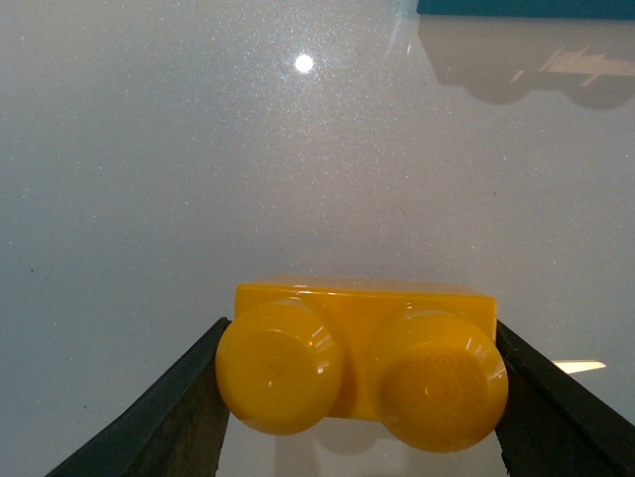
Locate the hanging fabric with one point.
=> I'd need a view that shows the hanging fabric, and this one doesn't.
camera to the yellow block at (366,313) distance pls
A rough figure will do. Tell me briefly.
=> I'd estimate 0.09 meters.
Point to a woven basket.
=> This photo doesn't show any woven basket.
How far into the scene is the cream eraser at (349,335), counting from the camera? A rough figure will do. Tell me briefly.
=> There isn't a cream eraser in this view.
